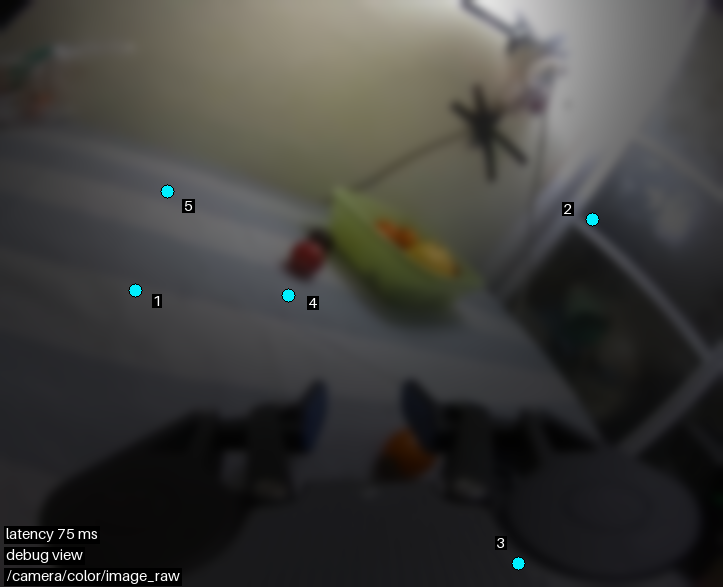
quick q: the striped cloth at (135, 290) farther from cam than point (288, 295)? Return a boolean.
false
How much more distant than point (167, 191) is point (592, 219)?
around 351 mm
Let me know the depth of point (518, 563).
around 38 mm
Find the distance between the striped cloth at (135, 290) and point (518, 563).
around 207 mm
